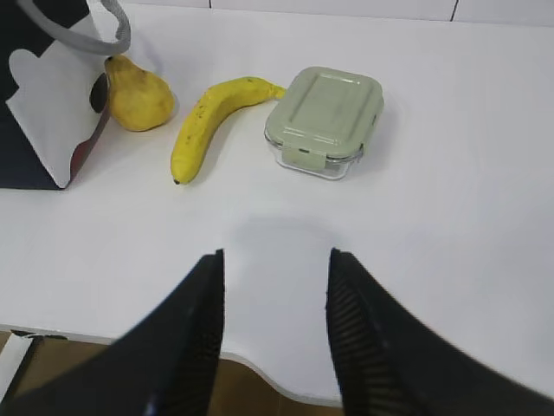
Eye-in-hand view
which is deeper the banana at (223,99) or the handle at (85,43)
The banana is more distant.
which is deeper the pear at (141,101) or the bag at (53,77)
The pear is more distant.
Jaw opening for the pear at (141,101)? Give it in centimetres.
roughly 6.6 centimetres
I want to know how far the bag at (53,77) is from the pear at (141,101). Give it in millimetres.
They're about 93 millimetres apart.
